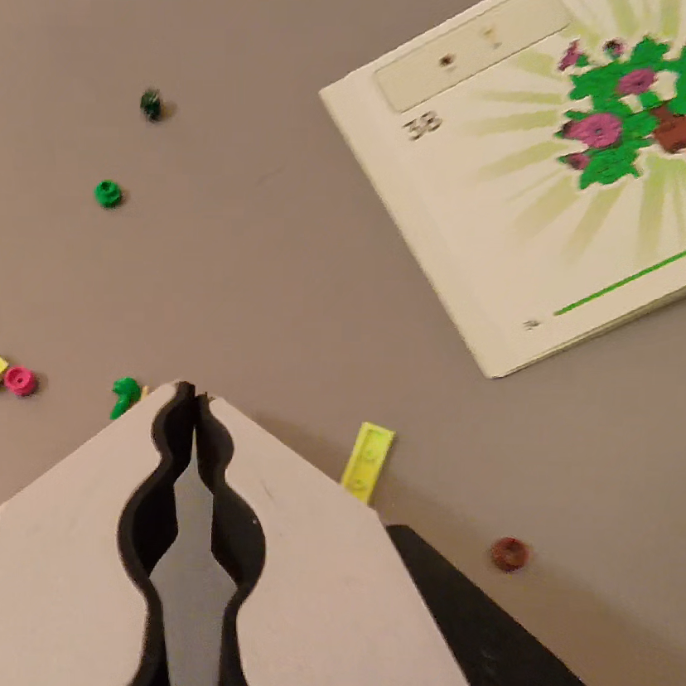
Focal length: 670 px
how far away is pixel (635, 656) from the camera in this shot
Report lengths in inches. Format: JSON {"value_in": 6.3}
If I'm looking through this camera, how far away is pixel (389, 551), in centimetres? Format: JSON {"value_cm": 9.0}
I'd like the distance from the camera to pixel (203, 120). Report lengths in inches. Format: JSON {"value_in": 8.4}
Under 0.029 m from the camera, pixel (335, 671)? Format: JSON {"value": false}
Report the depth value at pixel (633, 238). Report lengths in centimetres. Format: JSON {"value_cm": 20.1}
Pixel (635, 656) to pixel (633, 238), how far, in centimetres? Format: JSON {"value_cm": 10.6}
